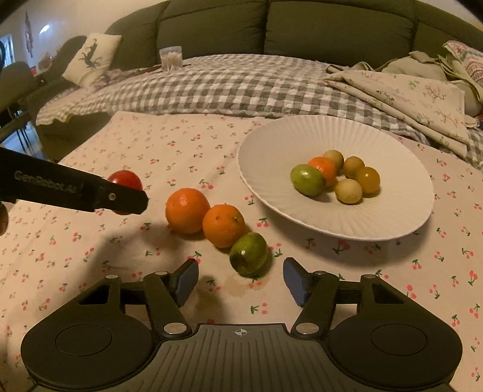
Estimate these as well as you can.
The green fruit at [248, 254] is fixed in place; which horizontal direction should the white ribbed plate at [392, 223] be shifted to reach it? -> left
If the gripper fingers can only open to 1.4 cm, is the green fruit at [248, 254] too wide to fit between them? -> Yep.
